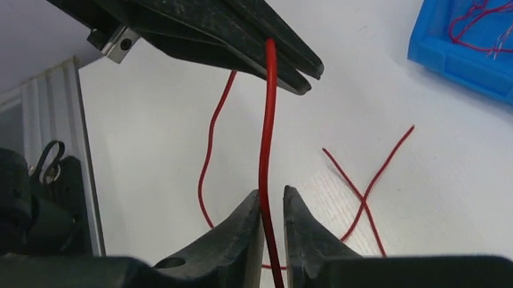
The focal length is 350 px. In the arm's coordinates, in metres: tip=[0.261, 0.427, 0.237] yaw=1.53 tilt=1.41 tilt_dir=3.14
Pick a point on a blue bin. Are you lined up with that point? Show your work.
Blue bin: pixel (499, 76)
Where the gripper would land, going straight down: (327, 283)
Error right in the image ~ 0.181 m
Error up in the image ~ 0.170 m
Image right, in the arm's axes = (cos(yaw), sin(yaw)) = (cos(1.53), sin(1.53)) = (0.041, 0.999)
Image up, in the arm's axes = (-sin(yaw), cos(yaw)) = (-0.999, 0.041)
Move = error right * image right + error up * image up = 0.181 * (0.041, 0.999) + 0.170 * (-0.999, 0.041) = (-0.162, 0.188) m
Goal = tip + move = (0.261, 0.427) + (-0.162, 0.188) = (0.099, 0.615) m
Distance to move = sqrt((-0.162)**2 + 0.188**2) = 0.248 m
Lined up (within 0.02 m)? 0.248 >= 0.02, so no
